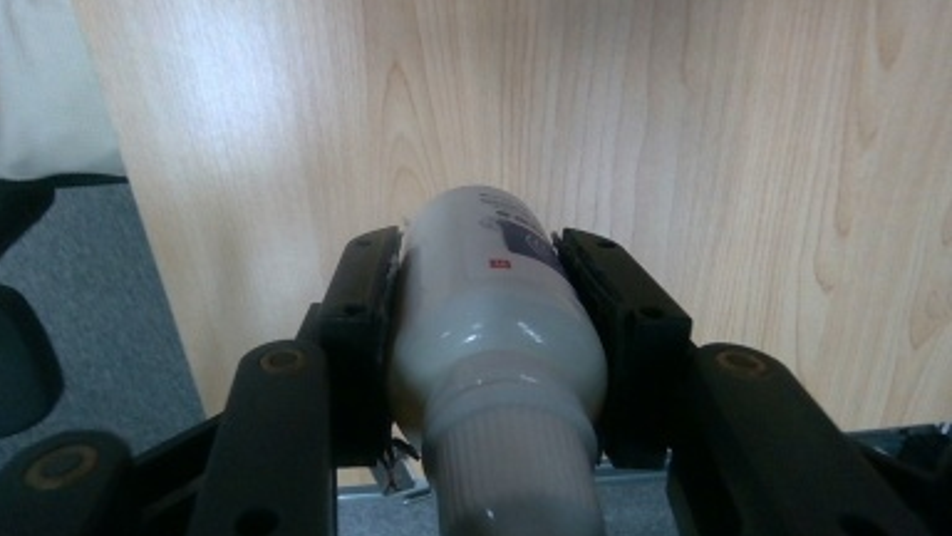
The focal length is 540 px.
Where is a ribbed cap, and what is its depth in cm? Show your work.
Position in the image: (511, 445)
Opposite edges: (424, 458), (595, 445)
Apparent size = sqrt((595 - 424)^2 + (458 - 445)^2) = 171 px
True size ≈ 2.1 cm
Depth = focal length * true size / apparent size = 540 * 2.1 / 171 = 6.6 cm
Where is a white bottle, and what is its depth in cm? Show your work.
Position in the image: (497, 356)
Opposite edges: (390, 367), (603, 367)
Apparent size = 603 - 390 = 213 px
True size ≈ 3.0 cm
Depth = focal length * true size / apparent size = 540 * 3.0 / 213 = 7.6 cm
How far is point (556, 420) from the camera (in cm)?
6.4
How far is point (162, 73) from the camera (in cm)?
22.7
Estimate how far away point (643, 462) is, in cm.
7.9
